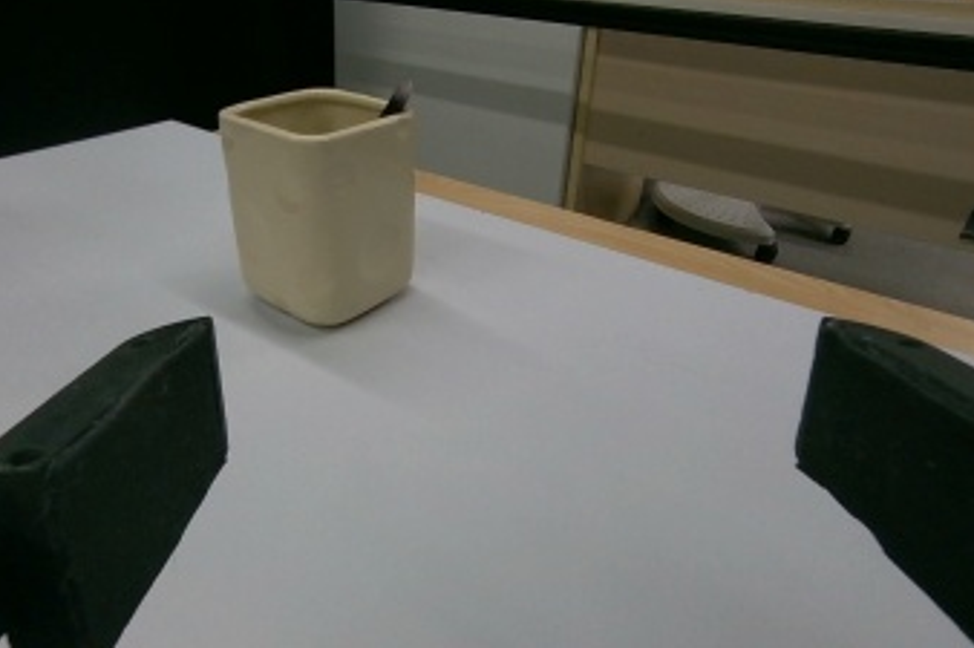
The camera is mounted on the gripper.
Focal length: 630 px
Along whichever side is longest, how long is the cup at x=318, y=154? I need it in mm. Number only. 135
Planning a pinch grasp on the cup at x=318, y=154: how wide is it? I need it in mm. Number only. 95
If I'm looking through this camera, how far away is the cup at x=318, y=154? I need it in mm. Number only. 283
